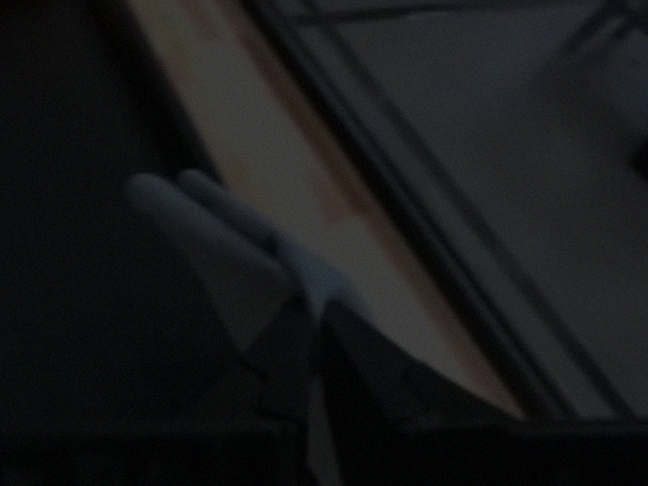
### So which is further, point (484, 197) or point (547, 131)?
Point (547, 131)

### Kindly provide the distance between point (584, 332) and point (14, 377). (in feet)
6.1 ft

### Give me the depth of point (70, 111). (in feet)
0.9 ft

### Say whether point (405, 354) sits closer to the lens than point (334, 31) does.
Yes

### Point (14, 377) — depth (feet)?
0.7 ft

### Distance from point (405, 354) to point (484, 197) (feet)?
6.2 ft

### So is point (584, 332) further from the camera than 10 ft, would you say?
No

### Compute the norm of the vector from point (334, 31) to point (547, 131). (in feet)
3.5 ft

